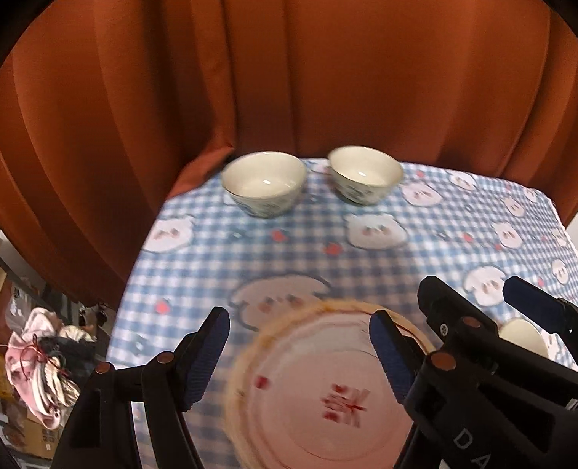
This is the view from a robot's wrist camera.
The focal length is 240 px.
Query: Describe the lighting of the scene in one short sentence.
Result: The table is evenly lit, while the curtain behind it is darker.
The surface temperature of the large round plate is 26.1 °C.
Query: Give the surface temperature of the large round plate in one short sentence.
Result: The large round plate's surface temperature is 26.1 °C.
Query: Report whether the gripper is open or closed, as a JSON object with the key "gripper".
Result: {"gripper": "open"}
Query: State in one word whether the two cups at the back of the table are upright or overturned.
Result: Overturned
Query: Say whether the checked tablecloth seen at [429, 242] is located less than 10 cm from the camera that shot this. (yes/no)
Result: no
